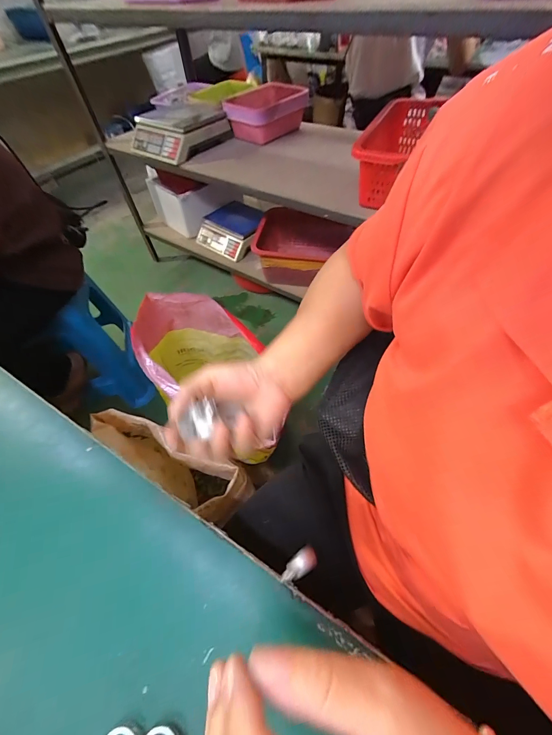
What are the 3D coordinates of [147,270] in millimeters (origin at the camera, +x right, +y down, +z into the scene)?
(-758, -572, 1730)

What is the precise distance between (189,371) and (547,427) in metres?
0.78

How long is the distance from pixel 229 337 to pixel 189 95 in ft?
3.74

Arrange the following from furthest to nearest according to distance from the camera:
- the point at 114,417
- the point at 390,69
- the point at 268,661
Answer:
the point at 390,69 → the point at 114,417 → the point at 268,661

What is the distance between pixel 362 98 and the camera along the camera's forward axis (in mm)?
1080

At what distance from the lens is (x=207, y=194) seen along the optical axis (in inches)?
52.93

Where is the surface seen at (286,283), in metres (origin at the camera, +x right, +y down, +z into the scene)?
(0.043, -0.335, 1.176)

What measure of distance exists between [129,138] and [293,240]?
0.74 meters

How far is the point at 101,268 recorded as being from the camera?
161.6 centimetres

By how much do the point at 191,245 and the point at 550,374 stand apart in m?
1.58

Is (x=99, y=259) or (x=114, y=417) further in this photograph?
(x=99, y=259)

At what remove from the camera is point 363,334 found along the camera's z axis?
33.6 cm

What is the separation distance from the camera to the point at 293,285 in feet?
3.85

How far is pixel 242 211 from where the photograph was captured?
1.42 meters

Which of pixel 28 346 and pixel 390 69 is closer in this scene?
pixel 28 346

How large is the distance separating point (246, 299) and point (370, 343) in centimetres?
122.6

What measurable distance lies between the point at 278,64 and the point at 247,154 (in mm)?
965

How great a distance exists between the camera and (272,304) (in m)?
1.44

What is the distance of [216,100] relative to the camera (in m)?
1.08

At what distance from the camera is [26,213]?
69.1cm

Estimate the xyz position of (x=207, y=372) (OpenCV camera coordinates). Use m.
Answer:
(-0.063, 0.005, 0.272)

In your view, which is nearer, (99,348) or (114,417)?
(114,417)

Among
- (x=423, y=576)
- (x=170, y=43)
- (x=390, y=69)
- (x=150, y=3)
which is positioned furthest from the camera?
(x=170, y=43)
